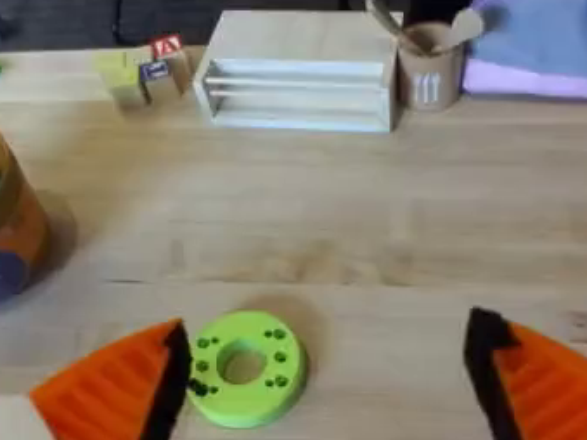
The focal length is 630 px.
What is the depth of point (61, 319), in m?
0.523
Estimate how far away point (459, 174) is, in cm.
55.9
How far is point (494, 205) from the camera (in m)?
0.536
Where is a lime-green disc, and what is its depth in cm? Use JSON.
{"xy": [246, 335], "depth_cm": 47.3}
